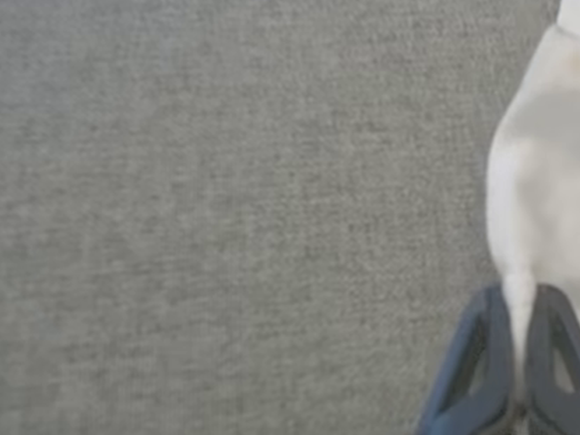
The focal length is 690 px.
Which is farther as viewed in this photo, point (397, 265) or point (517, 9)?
point (517, 9)

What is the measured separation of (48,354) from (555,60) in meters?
0.093

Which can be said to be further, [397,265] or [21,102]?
[21,102]

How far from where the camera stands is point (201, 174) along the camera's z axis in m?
0.124

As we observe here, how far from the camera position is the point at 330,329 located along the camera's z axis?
10.6 centimetres

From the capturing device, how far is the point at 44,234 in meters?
0.122

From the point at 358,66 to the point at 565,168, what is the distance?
0.146ft

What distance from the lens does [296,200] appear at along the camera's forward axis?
0.387 feet

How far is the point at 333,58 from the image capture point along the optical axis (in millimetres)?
134

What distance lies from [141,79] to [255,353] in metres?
0.058

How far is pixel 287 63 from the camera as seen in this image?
0.134m

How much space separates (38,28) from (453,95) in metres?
0.078

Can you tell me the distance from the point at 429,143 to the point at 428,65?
0.019 meters

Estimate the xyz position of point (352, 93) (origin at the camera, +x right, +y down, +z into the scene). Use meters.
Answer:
(0.012, -0.023, 0.129)

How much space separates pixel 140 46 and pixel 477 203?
0.227 feet

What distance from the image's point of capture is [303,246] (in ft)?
0.373

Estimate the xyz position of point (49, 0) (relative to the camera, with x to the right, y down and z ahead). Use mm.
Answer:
(-43, -41, 151)

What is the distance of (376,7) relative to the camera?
14.0 centimetres

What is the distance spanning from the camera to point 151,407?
0.343ft

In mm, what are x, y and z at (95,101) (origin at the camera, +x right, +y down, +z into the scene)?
(-32, -20, 135)
